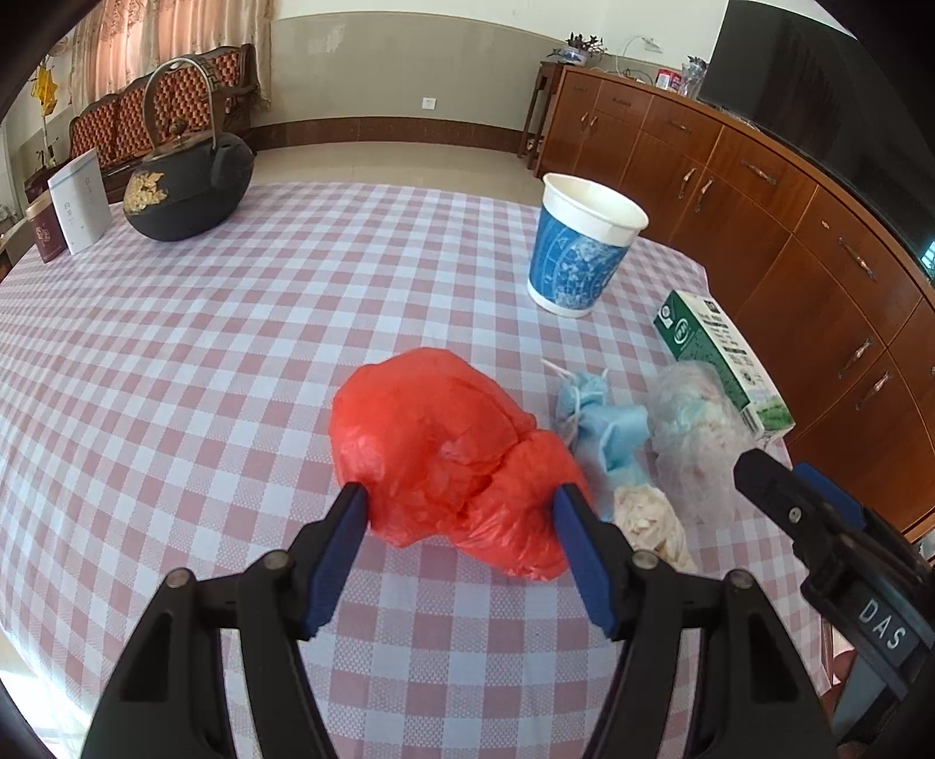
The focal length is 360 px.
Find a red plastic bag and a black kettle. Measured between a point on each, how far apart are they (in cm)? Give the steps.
Red plastic bag: at (446, 457), depth ≈ 11.0 cm
Black kettle: at (193, 180), depth ≈ 19.8 cm
Difference in the image plane ≈ 30.1 cm
Depth difference = 19.8 - 11.0 = 8.8 cm
Straight-line distance = √(difference in the image plane² + depth difference²) = √(30.1² + 8.8²) = 31.4 cm
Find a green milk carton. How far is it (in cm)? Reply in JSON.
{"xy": [693, 325], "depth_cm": 20.9}
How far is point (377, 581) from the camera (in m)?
0.123
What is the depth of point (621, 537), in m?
0.083
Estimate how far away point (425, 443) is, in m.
0.109
